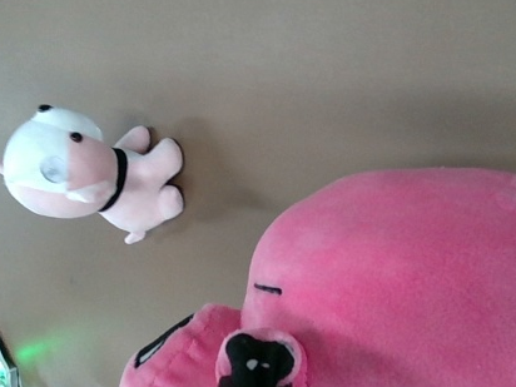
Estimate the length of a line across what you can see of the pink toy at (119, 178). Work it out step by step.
True size ≈ 18.5 cm
Edge pixels: (8, 143), (182, 199)
Size in the image = sqrt((182 - 8)^2 + (199 - 143)^2) = 183 px
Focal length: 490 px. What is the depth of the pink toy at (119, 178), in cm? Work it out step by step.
Distance = focal length * true size / size in the image = 490 * 18.5 / 183 = 49.5 cm
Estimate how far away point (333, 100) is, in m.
0.422
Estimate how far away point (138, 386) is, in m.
0.155
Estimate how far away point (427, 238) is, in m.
0.178
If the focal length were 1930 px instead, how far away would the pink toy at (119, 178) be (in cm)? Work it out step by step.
Distance = focal length * true size / size in the image = 1930 * 18.5 / 183 = 195.1 cm
